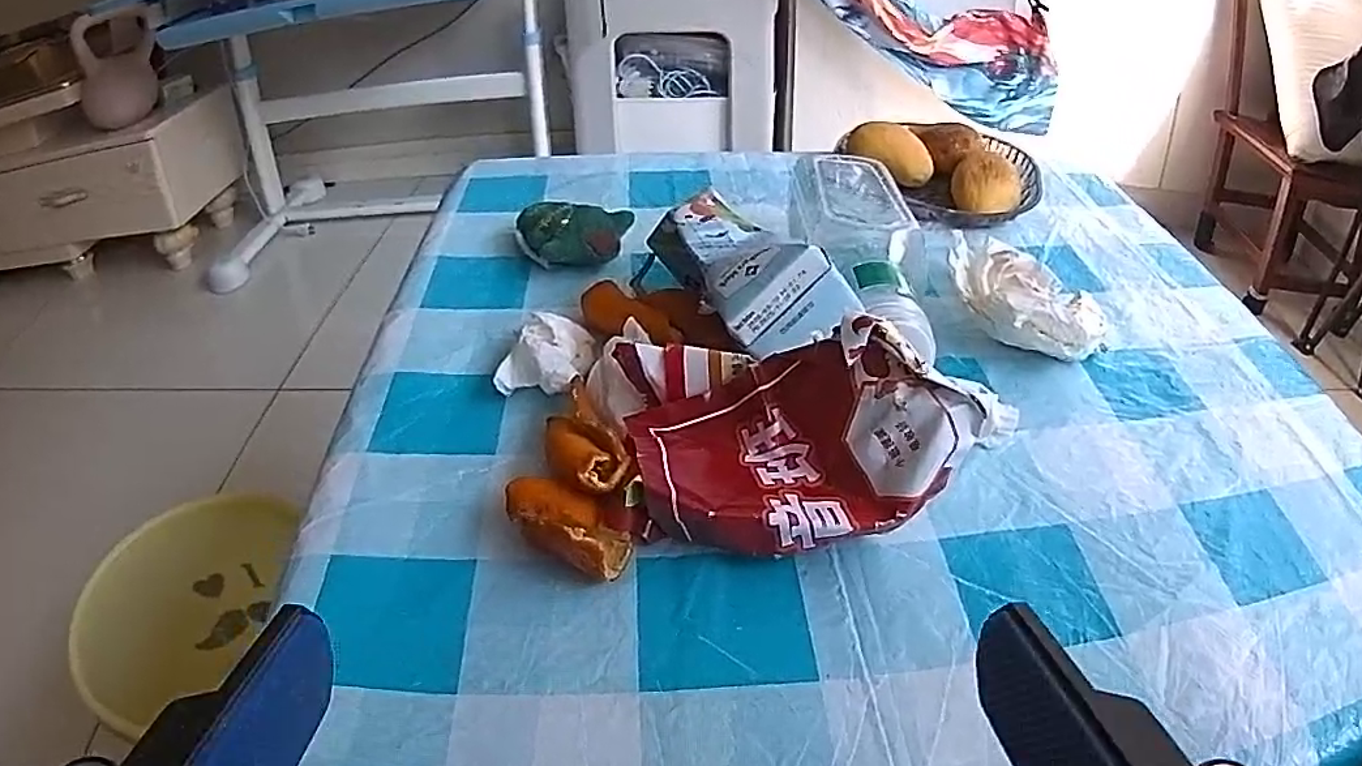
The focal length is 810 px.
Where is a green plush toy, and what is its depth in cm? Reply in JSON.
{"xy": [562, 236], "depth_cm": 42.4}
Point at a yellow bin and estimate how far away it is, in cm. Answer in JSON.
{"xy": [185, 590], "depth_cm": 55.3}
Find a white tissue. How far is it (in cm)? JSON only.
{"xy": [1019, 302], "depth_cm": 33.2}
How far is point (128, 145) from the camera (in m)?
1.230
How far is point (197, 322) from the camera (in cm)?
123.9
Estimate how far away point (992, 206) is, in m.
0.464
